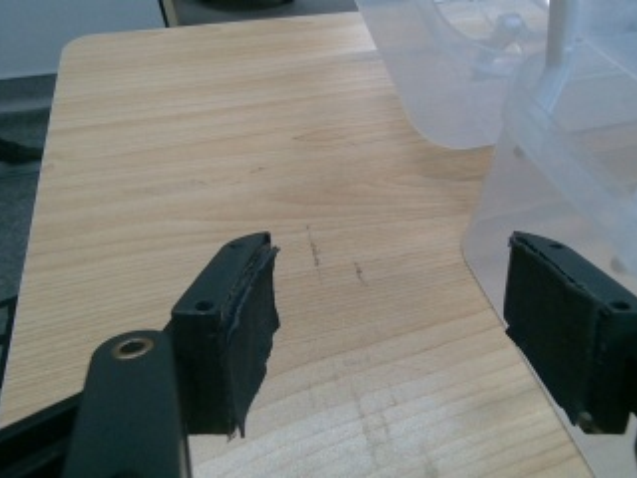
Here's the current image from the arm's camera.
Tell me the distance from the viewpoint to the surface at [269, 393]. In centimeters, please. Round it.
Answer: 19 centimeters.
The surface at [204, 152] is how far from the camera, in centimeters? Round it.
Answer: 30 centimeters.
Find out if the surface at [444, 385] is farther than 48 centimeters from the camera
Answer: No.
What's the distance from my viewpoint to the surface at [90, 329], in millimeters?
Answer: 215 millimeters.
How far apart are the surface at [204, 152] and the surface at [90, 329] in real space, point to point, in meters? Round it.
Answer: 0.13 meters.
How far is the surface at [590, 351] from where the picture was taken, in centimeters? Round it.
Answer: 7 centimeters.
